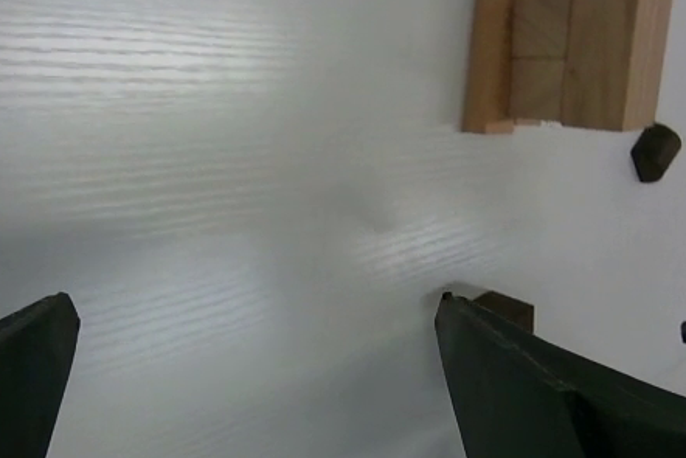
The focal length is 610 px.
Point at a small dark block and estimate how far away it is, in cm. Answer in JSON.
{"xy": [655, 149], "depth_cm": 42.1}
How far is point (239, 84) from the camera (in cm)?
23.5
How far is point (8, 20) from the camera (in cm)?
18.4
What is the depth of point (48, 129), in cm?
19.8
